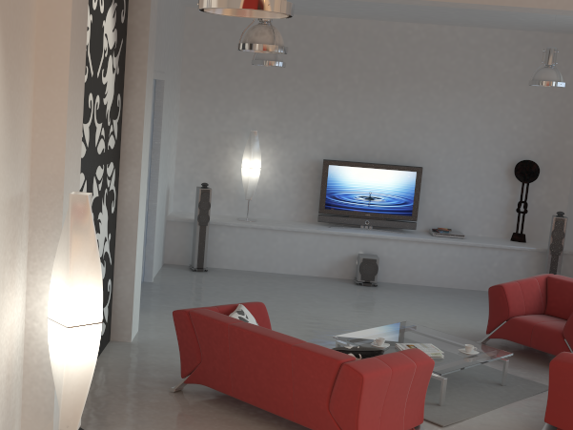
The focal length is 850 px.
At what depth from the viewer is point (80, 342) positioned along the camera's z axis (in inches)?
183

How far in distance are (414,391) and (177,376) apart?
211 centimetres

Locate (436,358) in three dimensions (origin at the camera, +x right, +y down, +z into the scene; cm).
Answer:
(126, 122, 726)

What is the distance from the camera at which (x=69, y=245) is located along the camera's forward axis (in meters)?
4.55

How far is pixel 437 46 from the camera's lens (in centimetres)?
1174

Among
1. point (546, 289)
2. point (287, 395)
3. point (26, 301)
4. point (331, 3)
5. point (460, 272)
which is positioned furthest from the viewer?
point (460, 272)

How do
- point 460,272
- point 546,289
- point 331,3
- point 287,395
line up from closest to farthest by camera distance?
1. point 287,395
2. point 546,289
3. point 331,3
4. point 460,272

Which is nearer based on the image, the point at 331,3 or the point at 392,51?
the point at 331,3

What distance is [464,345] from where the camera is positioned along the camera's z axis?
7.51 meters

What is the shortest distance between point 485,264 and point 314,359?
6440mm

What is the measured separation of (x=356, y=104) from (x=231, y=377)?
640 centimetres

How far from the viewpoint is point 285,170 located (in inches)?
471

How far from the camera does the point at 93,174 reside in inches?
258

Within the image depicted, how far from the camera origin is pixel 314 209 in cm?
1204

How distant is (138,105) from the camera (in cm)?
756

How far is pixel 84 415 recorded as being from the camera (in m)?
6.04

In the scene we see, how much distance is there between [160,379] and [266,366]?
4.52 ft

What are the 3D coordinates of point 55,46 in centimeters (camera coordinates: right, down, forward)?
(-131, -96, 473)

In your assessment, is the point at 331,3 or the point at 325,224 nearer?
the point at 331,3

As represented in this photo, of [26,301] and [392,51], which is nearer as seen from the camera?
[26,301]

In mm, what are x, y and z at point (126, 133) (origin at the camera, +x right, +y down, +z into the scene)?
(-1452, -743, 7593)

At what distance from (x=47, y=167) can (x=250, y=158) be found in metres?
6.77

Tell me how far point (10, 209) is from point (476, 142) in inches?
336
